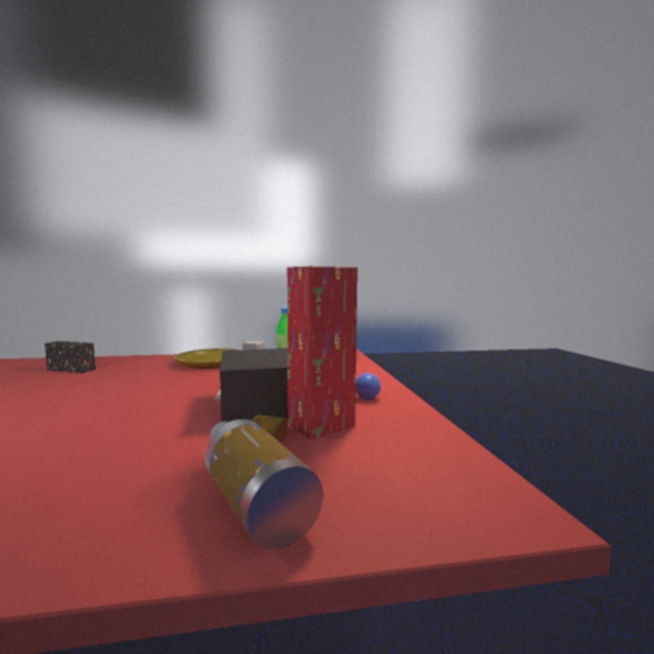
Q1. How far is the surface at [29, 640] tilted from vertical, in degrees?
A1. 0

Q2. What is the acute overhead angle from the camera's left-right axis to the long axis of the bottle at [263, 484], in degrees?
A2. 58

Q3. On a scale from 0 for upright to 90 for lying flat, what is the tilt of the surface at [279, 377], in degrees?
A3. 0

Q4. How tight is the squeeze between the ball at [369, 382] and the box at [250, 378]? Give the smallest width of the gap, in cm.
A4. 10.5

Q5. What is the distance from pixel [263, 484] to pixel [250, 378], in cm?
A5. 28.8

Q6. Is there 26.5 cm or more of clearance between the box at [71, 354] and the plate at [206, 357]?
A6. no

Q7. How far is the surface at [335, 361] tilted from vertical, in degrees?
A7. 0

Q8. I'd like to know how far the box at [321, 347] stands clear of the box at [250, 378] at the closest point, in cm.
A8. 1.0

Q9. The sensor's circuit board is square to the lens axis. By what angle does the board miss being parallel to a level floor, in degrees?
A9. 83

